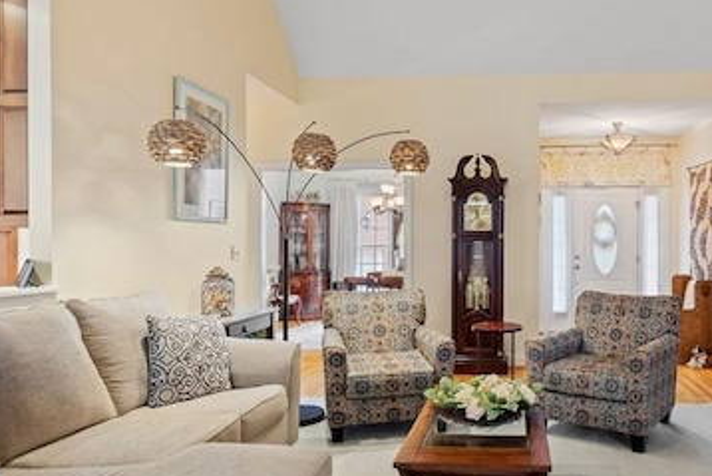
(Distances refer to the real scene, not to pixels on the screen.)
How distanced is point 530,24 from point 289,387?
12.4 ft

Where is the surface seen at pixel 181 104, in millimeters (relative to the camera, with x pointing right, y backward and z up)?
(-1070, -3982, 850)

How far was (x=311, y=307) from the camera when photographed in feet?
29.9

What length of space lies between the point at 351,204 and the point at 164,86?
610 centimetres

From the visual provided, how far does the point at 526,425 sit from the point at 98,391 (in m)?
1.78

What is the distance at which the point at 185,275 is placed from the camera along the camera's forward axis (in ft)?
13.6

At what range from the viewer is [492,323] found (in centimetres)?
471

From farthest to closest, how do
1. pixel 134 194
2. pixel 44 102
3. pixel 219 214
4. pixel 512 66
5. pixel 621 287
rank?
pixel 621 287
pixel 512 66
pixel 219 214
pixel 134 194
pixel 44 102

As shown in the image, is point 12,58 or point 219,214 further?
point 219,214

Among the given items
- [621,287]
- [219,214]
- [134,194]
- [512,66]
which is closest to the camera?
[134,194]

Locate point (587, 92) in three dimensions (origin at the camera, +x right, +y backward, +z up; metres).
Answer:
(2.21, -5.25, 1.38)

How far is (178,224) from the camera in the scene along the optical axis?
399 centimetres

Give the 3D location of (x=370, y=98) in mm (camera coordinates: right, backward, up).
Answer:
(179, -5708, 1346)

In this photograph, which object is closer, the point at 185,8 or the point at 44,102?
the point at 44,102

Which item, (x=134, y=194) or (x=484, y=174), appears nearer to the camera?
(x=134, y=194)

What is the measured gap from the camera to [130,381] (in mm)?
2791

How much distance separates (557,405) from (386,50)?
3598mm

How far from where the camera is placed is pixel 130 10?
3507 millimetres

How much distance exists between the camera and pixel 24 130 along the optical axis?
3078 millimetres

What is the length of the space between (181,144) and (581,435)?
285 cm

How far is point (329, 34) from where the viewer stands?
18.0 feet

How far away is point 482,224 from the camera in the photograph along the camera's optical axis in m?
5.31

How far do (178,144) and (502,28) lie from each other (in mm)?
3237
